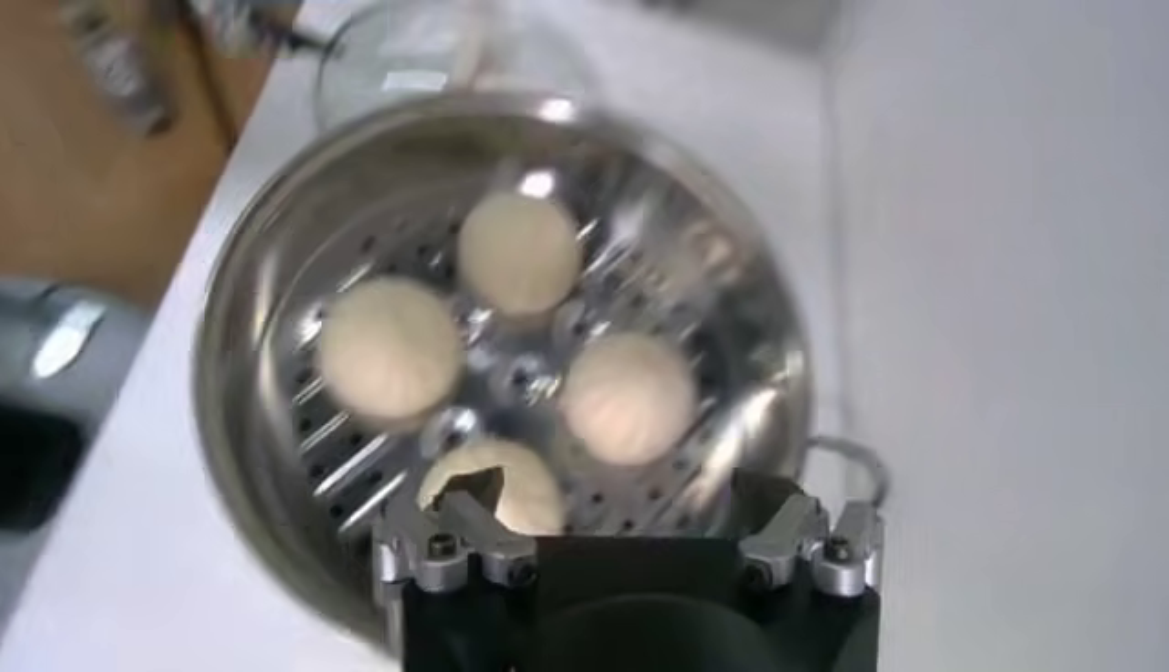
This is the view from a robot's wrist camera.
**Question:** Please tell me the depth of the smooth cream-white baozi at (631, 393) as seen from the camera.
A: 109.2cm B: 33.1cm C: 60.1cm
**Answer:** B: 33.1cm

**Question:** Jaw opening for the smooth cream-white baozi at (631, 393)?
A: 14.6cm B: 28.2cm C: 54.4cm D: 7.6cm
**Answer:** D: 7.6cm

